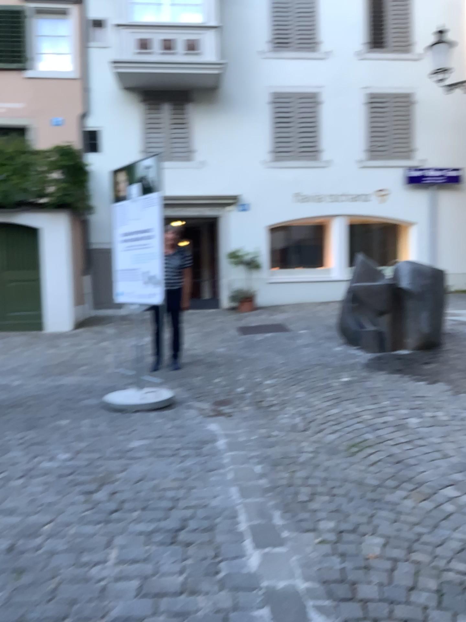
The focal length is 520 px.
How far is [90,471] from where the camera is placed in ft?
10.9

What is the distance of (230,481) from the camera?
3.16 meters

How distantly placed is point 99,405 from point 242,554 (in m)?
2.81

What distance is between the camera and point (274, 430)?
4.07m

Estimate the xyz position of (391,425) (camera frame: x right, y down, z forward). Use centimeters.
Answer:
(121, 92, 399)

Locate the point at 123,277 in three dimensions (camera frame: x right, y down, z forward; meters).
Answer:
(-1.02, -0.26, 4.92)

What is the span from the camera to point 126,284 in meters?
4.93

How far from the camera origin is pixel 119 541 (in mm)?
2475

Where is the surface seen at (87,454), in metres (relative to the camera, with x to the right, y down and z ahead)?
(-1.00, 1.04, 3.63)

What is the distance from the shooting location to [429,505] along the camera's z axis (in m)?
2.75

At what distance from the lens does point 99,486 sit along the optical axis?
3.10 meters

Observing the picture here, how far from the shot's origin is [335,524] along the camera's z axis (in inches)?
102

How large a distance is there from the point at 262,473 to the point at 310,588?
1.17m

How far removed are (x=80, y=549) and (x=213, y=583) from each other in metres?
0.69

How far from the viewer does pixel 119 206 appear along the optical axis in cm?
491

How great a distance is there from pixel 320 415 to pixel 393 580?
2.24 m
